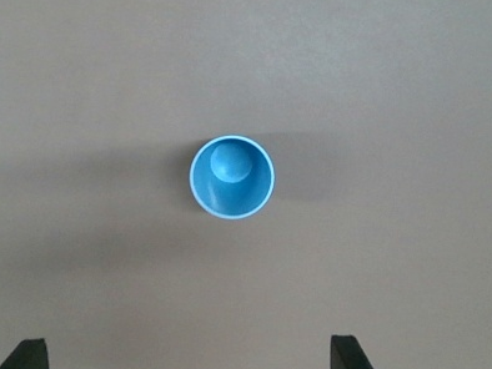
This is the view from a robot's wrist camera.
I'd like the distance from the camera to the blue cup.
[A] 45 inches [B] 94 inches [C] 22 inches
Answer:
C
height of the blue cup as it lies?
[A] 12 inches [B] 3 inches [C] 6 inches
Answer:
B
